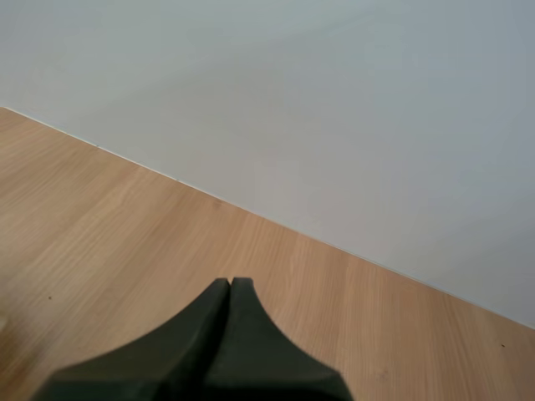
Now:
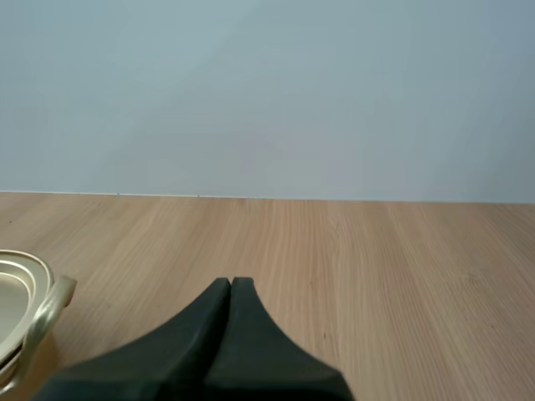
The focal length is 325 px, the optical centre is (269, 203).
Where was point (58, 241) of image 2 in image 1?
[20, 192]
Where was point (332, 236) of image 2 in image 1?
[284, 281]
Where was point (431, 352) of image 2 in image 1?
out of view
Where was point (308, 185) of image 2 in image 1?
[285, 212]
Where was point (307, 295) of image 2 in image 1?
hidden
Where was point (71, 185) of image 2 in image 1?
[50, 118]
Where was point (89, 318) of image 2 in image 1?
[26, 308]
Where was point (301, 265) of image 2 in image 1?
hidden
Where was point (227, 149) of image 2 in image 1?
[218, 152]
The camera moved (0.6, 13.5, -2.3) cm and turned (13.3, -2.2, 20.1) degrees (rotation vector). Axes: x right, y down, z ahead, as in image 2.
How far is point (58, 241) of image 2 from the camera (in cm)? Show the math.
Same point in image 1: (20, 192)
Lens distortion: small
Corrected for the turn = (20, 192) rotated by (-13.3, 2.2, -20.1) degrees = (52, 353)
Parallax in y = 353 - 241 = 112 px
Pixels from centre = 353 - 203 = 150 px
Depth = (focal length * move down - pixels from centre * move ahead) / parallax = (325 * 13.5 - 150 * (-2.3)) / 112 = (4387.5 - (-345)) / 112 = 4732.5 / 112 = 42.3 cm
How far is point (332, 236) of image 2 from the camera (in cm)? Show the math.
Same point in image 1: (284, 281)
Lens distortion: small
Corrected for the turn = (284, 281) rotated by (-13.3, 2.2, -20.1) degrees = (340, 352)
Parallax in y = 352 - 236 = 116 px
Pixels from centre = 352 - 203 = 149 px
Depth = (focal length * move down - pixels from centre * move ahead) / parallax = (325 * 13.5 - 149 * (-2.3)) / 116 = (4387.5 - (-342.7)) / 116 = 4730.2 / 116 = 40.8 cm
